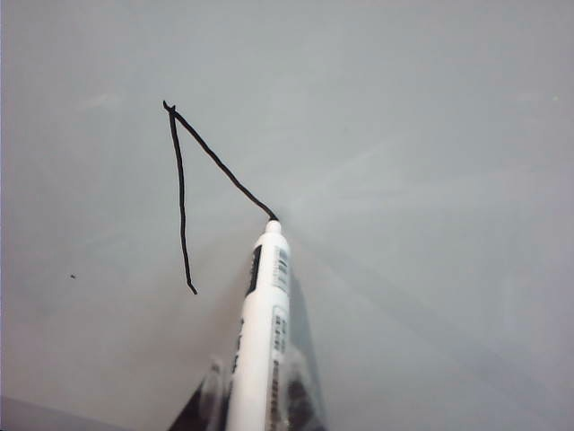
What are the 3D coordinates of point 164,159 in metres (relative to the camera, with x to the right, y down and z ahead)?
(-0.061, -0.026, 0.196)

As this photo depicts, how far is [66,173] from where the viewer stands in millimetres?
225

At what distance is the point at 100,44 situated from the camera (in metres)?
0.182

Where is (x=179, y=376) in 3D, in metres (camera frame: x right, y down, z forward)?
(-0.075, 0.109, 0.274)

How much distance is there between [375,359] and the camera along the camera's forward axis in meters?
0.204

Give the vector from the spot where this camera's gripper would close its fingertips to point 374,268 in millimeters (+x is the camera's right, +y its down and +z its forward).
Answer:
(45, -13, 84)

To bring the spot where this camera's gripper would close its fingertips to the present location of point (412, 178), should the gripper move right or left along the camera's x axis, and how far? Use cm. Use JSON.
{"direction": "right", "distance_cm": 5.6}

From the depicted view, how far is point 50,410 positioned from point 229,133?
13.51 inches

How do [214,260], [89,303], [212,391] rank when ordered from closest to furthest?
[212,391] → [214,260] → [89,303]

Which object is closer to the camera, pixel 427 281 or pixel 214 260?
pixel 427 281

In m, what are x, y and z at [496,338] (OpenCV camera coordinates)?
(0.086, 0.053, 0.173)

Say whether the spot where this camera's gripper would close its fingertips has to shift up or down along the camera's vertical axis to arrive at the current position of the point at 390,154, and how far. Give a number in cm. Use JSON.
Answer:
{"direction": "up", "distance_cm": 6.0}

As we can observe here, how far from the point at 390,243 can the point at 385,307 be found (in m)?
0.034

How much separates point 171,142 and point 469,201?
0.131 m

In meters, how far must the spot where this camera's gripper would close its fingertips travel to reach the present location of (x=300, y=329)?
0.120

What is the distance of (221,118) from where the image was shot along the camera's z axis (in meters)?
0.175

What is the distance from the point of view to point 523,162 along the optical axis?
0.143 meters

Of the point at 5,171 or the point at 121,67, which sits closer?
the point at 121,67

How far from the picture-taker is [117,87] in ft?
0.615

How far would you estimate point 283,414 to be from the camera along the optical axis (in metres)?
0.081

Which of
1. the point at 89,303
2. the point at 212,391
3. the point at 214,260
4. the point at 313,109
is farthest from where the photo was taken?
the point at 89,303

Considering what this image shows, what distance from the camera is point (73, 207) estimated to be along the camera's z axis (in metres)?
0.235

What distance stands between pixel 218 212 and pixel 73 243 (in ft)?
0.368

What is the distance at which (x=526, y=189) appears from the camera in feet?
0.480

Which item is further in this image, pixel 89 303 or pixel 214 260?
pixel 89 303

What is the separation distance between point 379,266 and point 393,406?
3.37 inches

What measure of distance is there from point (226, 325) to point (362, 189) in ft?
0.395
